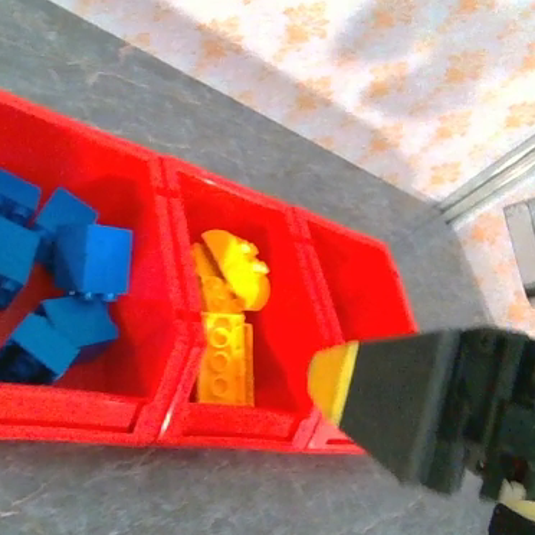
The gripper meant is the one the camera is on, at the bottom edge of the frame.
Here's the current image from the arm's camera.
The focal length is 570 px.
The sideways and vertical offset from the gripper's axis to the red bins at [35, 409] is 0.08 m left and 0.09 m down.
